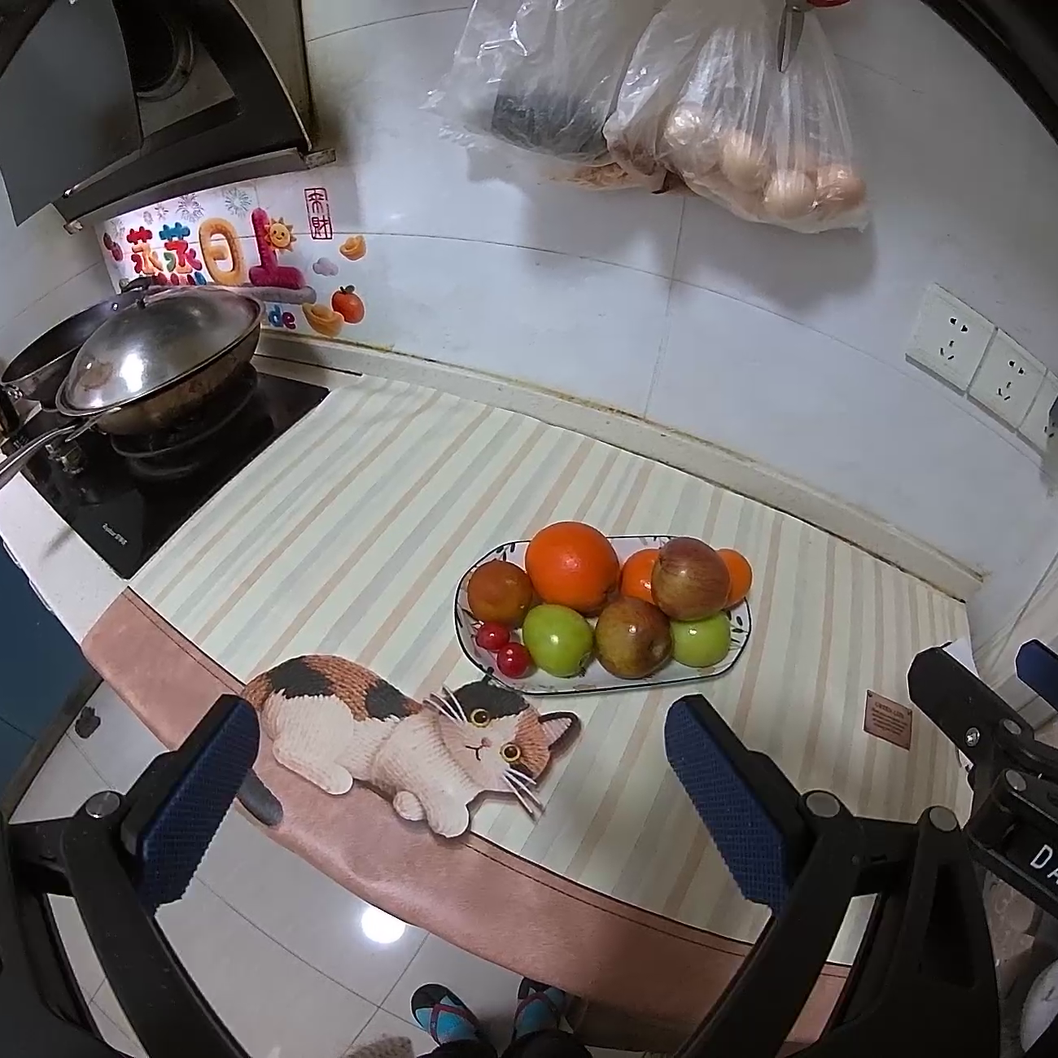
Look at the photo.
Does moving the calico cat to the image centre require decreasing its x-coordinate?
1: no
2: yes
1
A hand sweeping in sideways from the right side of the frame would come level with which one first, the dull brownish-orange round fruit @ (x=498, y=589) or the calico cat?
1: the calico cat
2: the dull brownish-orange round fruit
2
